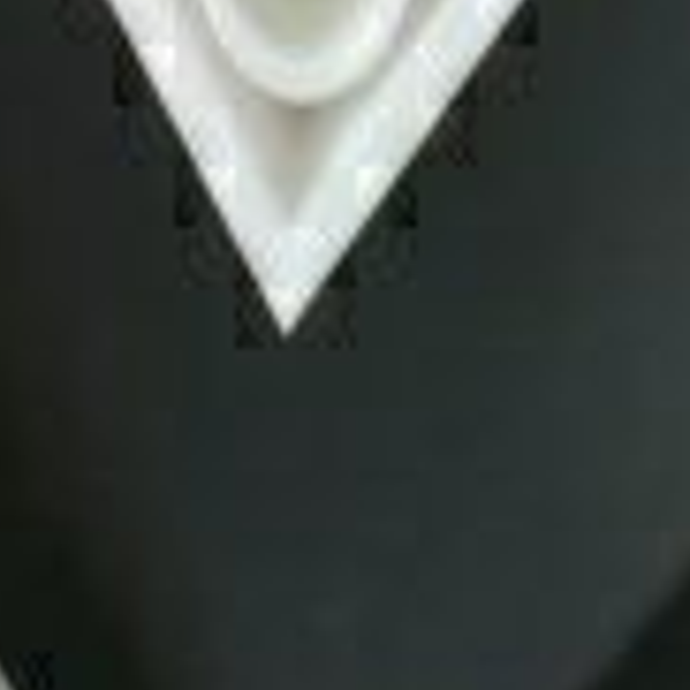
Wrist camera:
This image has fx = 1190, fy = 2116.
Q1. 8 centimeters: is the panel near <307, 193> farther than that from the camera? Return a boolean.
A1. true

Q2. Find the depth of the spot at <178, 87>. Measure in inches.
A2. around 6.1 inches

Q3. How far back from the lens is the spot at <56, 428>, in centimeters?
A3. around 20.0 centimeters

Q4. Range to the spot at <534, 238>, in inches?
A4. around 7.6 inches

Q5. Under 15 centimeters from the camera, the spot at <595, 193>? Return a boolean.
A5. false

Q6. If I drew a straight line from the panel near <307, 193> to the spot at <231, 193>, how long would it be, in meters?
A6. around 0.011 meters

